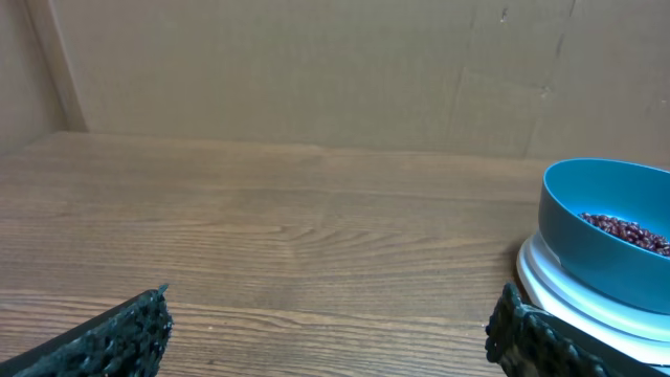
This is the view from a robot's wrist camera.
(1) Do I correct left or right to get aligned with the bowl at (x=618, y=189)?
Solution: To line up with the bowl at (x=618, y=189), the gripper must shift right.
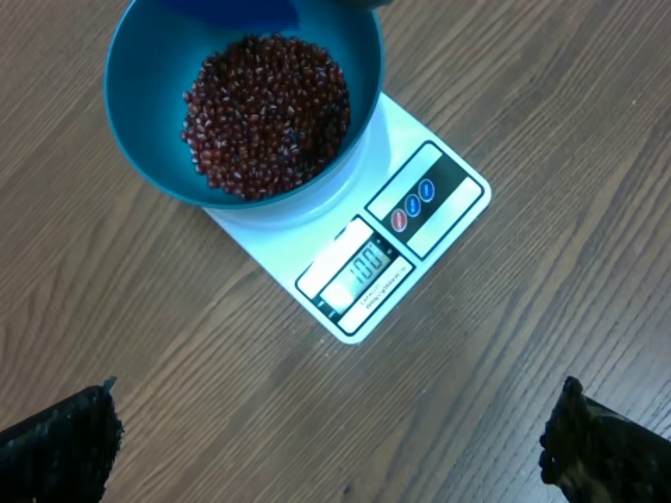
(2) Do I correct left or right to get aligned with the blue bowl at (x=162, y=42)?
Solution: To line up with the blue bowl at (x=162, y=42), the gripper must shift left.
